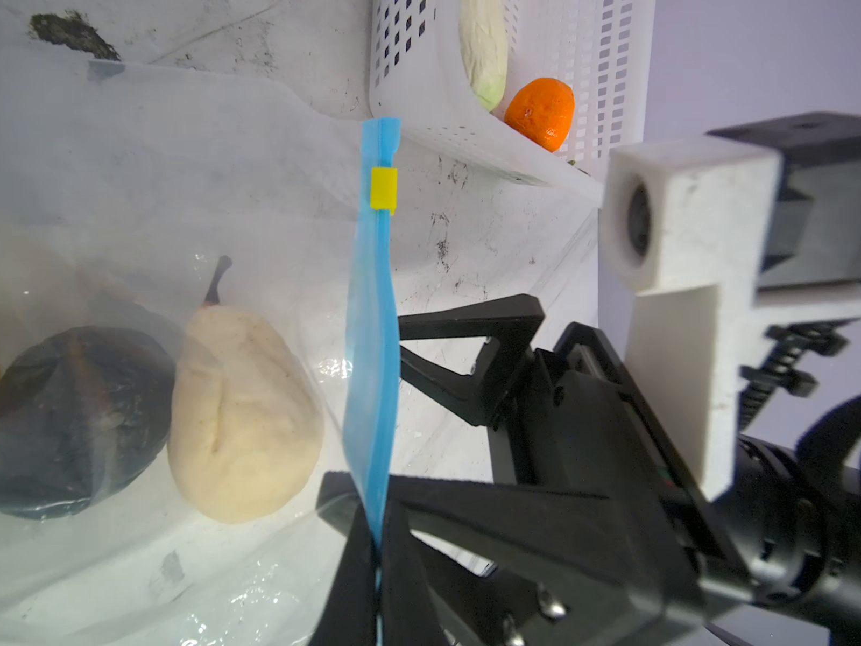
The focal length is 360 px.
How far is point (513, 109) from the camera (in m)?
0.34
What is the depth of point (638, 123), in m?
0.31
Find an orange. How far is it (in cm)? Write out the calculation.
Location: (539, 113)
Edges: (517, 92), (570, 125)
Apparent size = √((570 − 517)² + (125 − 92)²) = 62 px
Actual size ≈ 5.4 cm
Distance from the camera = focal length × actual size / apparent size = 360 × 5.4 / 62 = 31.4 cm
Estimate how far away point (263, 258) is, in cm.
21.9
